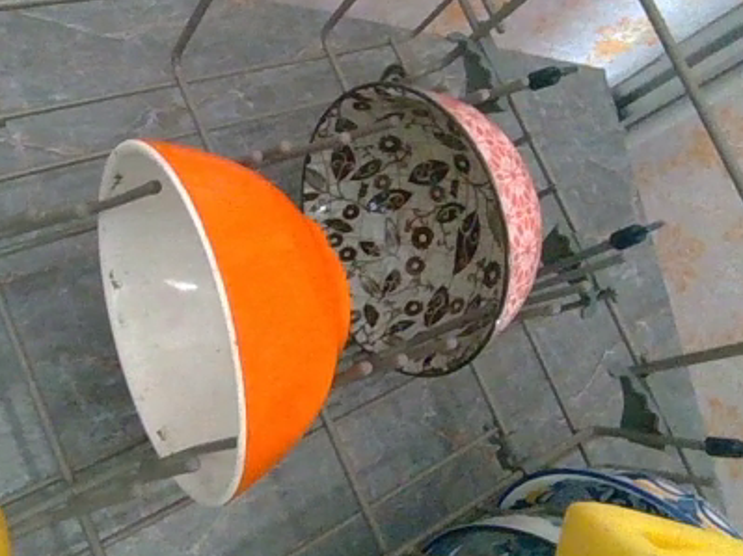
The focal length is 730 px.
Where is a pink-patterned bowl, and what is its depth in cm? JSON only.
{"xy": [427, 205], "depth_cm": 32.8}
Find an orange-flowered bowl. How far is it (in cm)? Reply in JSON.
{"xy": [228, 294], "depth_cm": 18.5}
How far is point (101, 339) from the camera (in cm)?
32.2
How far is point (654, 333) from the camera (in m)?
0.486
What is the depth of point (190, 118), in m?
0.379
